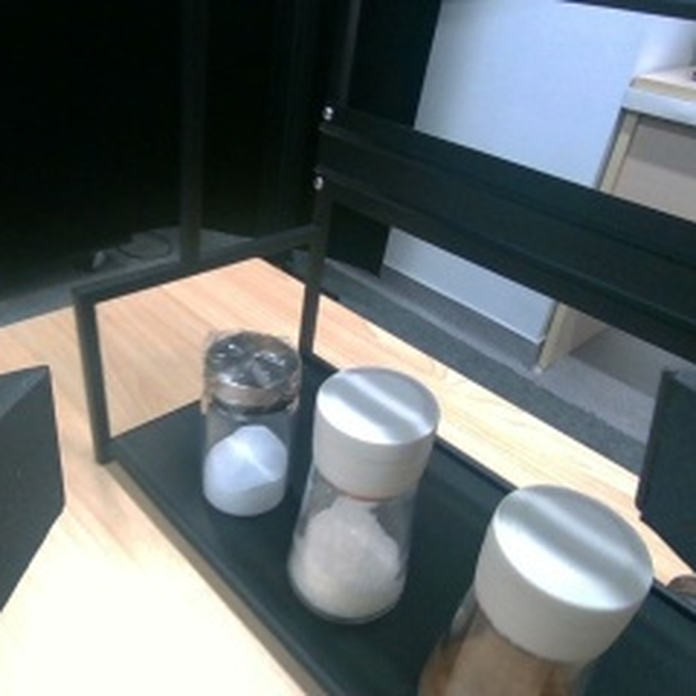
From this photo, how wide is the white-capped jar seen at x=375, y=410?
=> Side to side, the width of the white-capped jar seen at x=375, y=410 is about 0.05 metres.
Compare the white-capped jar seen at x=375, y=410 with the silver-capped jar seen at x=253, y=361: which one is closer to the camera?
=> Between the silver-capped jar seen at x=253, y=361 and the white-capped jar seen at x=375, y=410, the nearer to the camera turns out to be the white-capped jar.
